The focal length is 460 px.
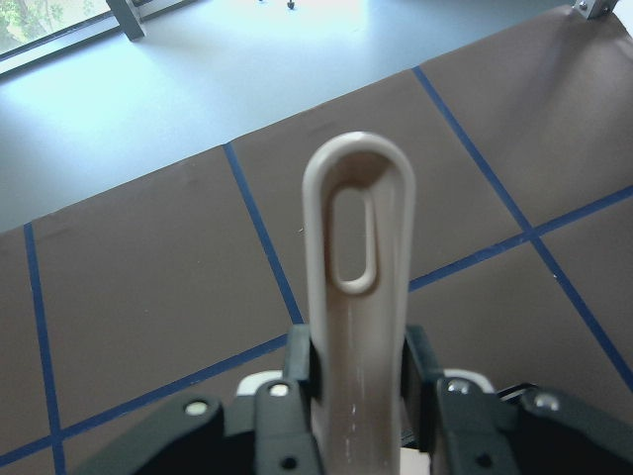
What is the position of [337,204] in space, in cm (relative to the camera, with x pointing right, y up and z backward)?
(1.3, 3.3, -47.5)

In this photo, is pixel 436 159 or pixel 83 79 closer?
pixel 436 159

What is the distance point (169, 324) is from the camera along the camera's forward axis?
1.459ft

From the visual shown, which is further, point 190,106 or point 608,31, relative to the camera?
point 190,106

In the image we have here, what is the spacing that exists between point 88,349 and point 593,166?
1.729 feet

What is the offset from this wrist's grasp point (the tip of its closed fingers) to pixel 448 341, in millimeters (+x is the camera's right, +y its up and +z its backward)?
(98, -54, -248)

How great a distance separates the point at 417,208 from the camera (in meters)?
0.47

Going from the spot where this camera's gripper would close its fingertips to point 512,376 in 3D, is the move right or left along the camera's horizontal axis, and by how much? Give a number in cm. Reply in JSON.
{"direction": "right", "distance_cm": 14.7}

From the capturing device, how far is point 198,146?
157.8 cm

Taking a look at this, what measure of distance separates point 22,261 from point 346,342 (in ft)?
1.56

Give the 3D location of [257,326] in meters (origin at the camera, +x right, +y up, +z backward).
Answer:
(-0.063, -0.084, -0.433)

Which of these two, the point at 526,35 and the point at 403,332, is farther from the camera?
the point at 526,35

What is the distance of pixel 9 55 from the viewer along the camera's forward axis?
1.90m

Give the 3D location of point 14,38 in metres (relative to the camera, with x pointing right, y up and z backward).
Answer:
(-1.265, 0.808, -1.873)

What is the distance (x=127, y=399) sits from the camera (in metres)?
0.42

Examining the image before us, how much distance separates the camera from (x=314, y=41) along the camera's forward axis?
5.662 feet

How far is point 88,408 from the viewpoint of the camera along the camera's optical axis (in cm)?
42.0

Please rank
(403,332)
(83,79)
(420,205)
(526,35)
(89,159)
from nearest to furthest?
1. (403,332)
2. (420,205)
3. (526,35)
4. (89,159)
5. (83,79)

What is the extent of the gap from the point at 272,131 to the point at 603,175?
0.35 meters

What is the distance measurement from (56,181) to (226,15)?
0.91 metres

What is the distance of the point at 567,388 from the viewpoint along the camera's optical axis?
38.0 centimetres

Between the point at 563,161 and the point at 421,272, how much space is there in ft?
0.62

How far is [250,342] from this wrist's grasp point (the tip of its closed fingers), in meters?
0.29

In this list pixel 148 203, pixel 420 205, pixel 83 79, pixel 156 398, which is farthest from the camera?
pixel 83 79

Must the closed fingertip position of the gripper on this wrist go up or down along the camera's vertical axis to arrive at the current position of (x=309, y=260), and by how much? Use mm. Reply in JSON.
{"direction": "up", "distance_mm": 31}

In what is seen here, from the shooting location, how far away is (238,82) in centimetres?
168.6

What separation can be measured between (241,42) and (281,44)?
6.28 inches
